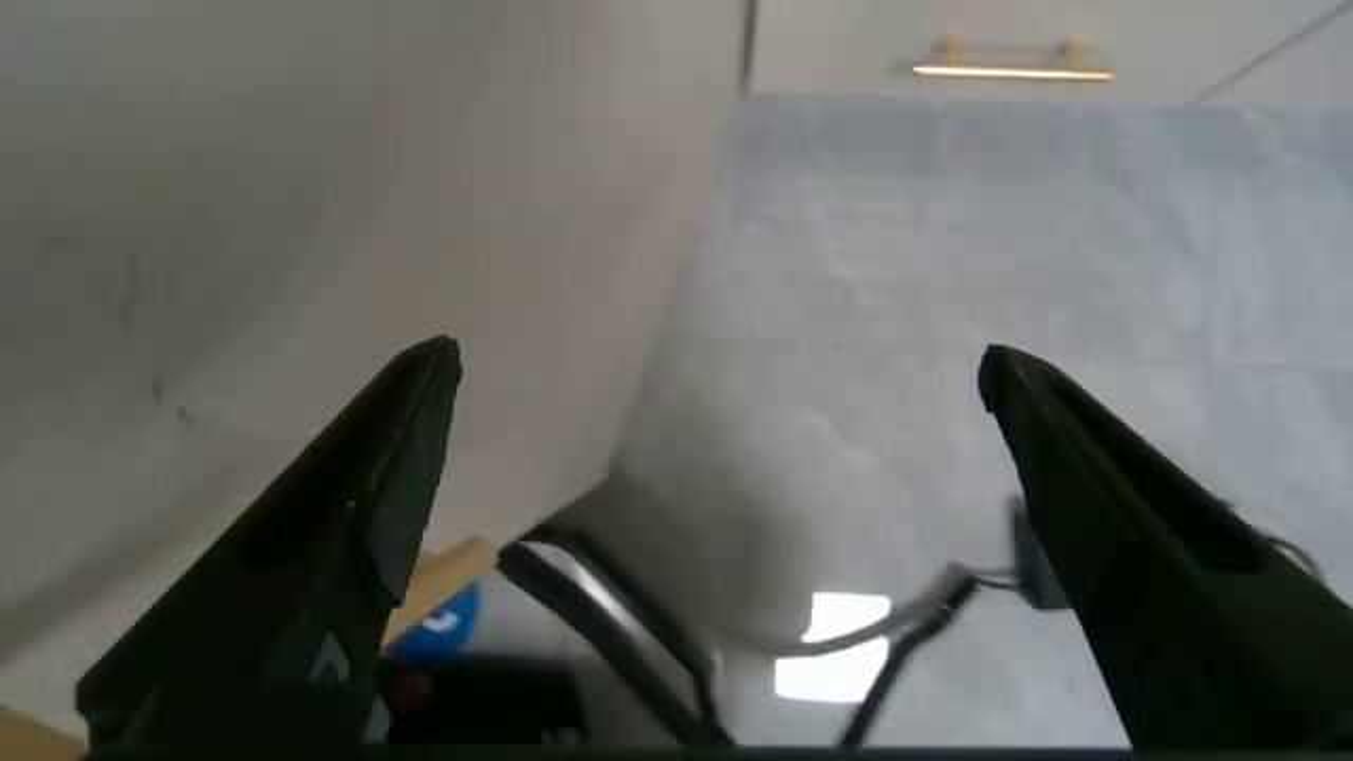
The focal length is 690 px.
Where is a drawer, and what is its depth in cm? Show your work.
Location: (833, 45)
Edges: (753, 52), (1263, 52)
Span in the image = 1263 - 753 = 510 px
True span ~ 36.1 cm
Distance from the camera = focal length * true span / span in the image = 690 * 36.1 / 510 = 48.8 cm
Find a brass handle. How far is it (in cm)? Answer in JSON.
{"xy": [1072, 72], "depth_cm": 52.3}
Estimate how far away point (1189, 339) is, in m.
0.74
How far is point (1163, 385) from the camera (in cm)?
73.7
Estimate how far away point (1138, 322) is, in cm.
74.3
